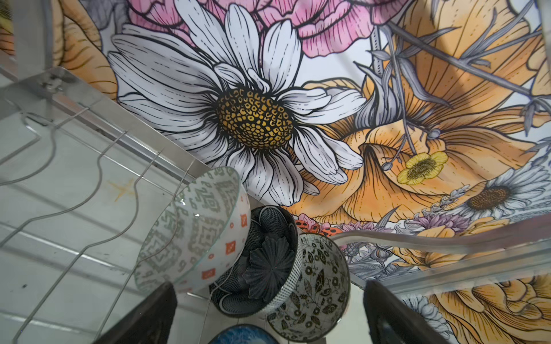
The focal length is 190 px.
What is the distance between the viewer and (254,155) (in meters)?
0.297

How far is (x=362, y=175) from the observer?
30.5 centimetres

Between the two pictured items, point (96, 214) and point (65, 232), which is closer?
point (65, 232)

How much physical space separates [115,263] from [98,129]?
5.58 inches

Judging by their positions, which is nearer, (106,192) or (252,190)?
(106,192)

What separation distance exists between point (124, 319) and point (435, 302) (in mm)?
655

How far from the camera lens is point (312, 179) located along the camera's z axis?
12.58 inches

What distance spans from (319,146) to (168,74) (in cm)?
21.0

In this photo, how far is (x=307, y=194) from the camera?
34.5 centimetres

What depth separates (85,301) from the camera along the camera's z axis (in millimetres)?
165

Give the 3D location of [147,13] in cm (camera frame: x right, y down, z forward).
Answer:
(-12.2, -15.8, 19.2)

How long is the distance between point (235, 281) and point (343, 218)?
248 millimetres

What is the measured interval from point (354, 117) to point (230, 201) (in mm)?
183

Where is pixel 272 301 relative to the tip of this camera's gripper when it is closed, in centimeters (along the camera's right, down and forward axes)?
(0.3, 4.2, 6.6)

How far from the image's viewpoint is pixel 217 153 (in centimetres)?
30.1

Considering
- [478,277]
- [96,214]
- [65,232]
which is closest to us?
[65,232]

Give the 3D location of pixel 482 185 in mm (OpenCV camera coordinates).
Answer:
(332, 4, 301)

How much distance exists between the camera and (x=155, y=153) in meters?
0.232

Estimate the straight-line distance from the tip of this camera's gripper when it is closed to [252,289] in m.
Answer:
0.146

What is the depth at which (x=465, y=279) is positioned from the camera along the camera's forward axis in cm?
44.1

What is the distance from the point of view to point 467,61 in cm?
19.9

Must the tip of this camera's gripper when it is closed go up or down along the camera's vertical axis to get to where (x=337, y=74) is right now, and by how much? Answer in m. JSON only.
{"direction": "up", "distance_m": 0.163}

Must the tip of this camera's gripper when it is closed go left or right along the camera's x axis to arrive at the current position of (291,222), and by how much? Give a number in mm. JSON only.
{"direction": "right", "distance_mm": 24}

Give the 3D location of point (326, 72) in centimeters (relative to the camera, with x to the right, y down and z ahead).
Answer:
(6.3, -11.4, 21.4)

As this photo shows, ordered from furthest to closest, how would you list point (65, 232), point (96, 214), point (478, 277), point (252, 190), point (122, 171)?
point (478, 277), point (252, 190), point (122, 171), point (96, 214), point (65, 232)

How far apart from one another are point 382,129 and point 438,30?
0.328 ft

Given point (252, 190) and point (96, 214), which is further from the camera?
point (252, 190)
